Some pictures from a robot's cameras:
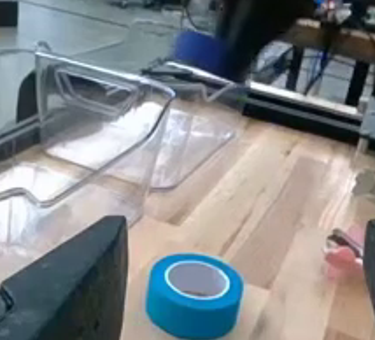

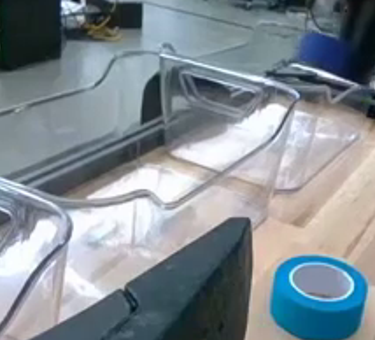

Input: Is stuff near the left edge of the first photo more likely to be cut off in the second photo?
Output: no
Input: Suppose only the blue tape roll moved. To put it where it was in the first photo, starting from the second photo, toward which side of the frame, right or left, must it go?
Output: left
